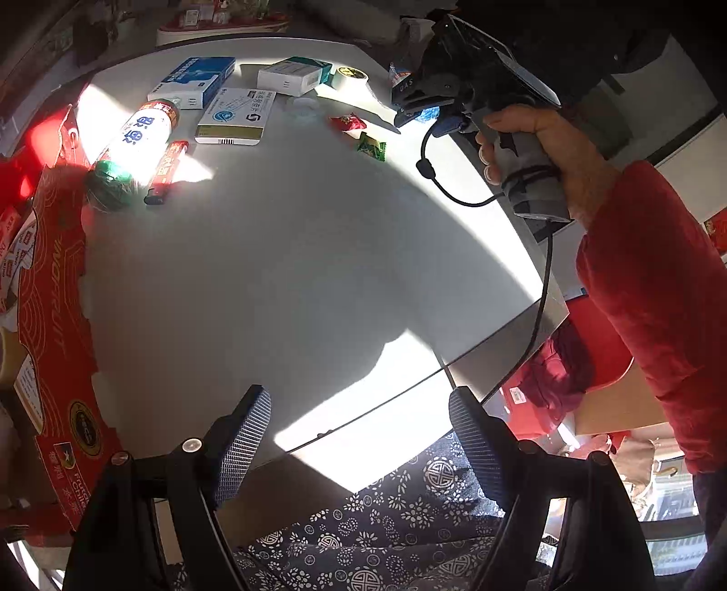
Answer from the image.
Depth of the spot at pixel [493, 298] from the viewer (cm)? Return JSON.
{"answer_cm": 27.8}
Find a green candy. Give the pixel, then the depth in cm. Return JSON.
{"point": [371, 147], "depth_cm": 27.9}
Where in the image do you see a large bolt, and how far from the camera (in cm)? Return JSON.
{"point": null, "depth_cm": null}
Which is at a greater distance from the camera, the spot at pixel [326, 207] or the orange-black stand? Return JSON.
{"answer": null}
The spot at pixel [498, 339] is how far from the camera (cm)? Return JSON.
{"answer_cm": 26.3}
